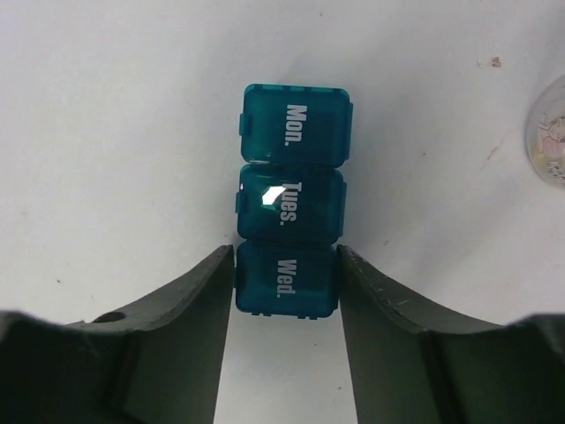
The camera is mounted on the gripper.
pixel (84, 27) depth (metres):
0.15
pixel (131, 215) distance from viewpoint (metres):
0.16
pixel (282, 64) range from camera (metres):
0.15
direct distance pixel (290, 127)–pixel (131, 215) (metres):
0.09
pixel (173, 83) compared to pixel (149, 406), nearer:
pixel (149, 406)
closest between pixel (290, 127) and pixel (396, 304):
pixel (396, 304)
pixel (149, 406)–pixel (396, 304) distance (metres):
0.06
